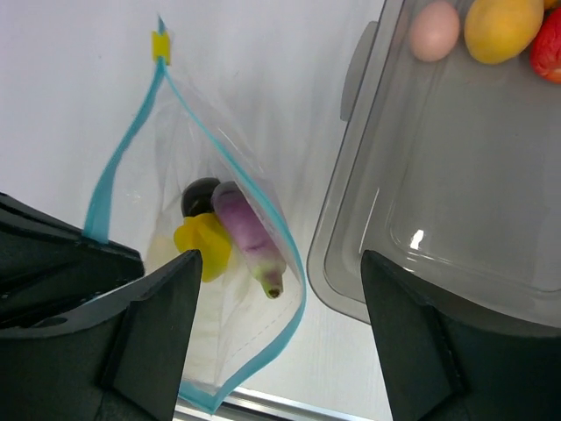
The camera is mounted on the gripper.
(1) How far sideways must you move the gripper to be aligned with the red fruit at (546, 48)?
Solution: right: 23.0 cm
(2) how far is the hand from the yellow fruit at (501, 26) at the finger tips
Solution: ~30.2 cm
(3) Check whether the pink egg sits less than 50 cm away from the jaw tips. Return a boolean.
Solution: true
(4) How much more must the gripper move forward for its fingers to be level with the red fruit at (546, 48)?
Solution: ~21.7 cm
